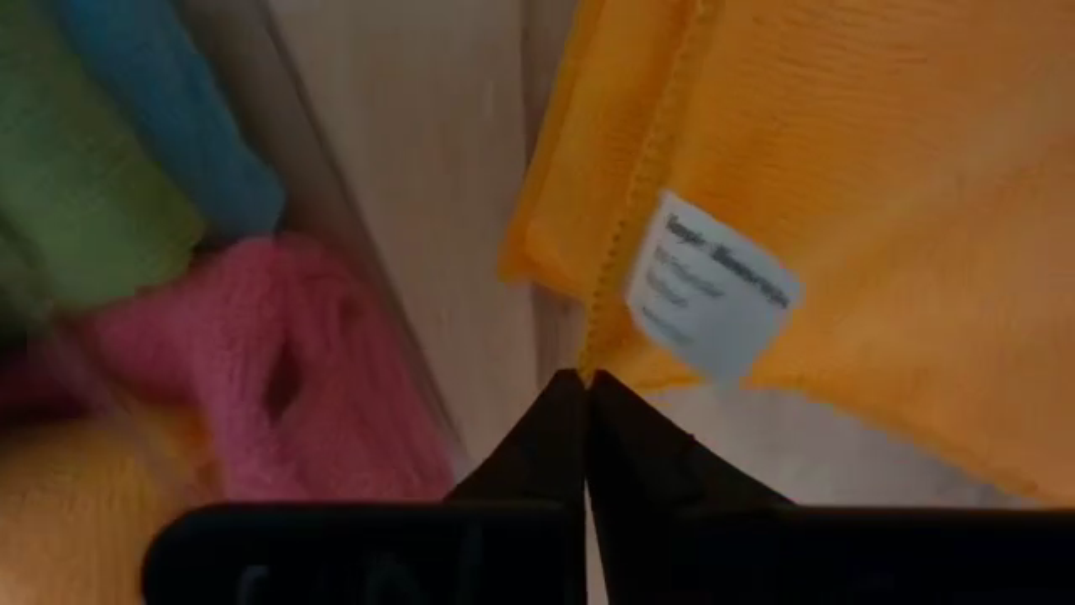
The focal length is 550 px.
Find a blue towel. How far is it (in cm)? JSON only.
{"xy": [143, 59], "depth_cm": 10.6}
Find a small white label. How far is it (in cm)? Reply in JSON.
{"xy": [714, 286], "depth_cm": 12.8}
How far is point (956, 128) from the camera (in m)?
0.110
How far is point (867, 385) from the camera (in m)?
0.143
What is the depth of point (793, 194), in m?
0.122
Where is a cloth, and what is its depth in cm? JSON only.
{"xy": [857, 125], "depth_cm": 11.3}
